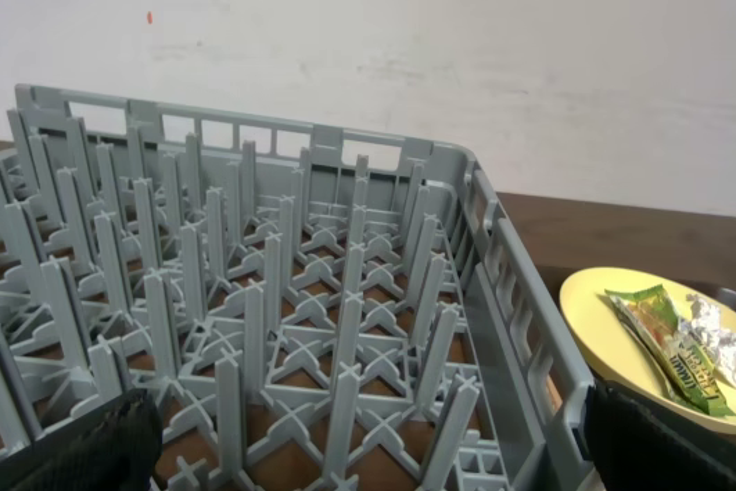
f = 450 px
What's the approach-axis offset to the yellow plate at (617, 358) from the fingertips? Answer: approx. 21.3 cm
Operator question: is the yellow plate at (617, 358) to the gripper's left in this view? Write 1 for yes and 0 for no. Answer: 0
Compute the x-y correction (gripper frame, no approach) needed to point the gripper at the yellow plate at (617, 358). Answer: 20.1 cm right, 16.3 cm down
